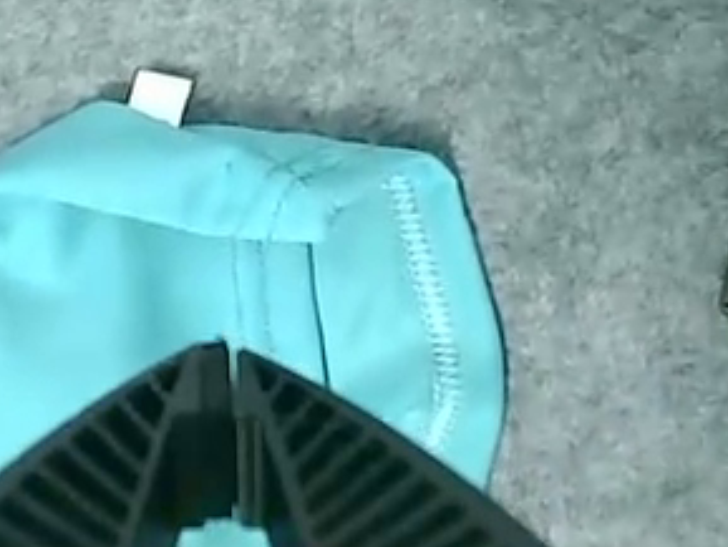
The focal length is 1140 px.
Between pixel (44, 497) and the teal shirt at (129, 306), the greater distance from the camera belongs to the teal shirt at (129, 306).
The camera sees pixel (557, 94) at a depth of 9 in.
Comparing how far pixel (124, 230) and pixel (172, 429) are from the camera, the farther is pixel (124, 230).
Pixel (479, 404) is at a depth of 10 in.
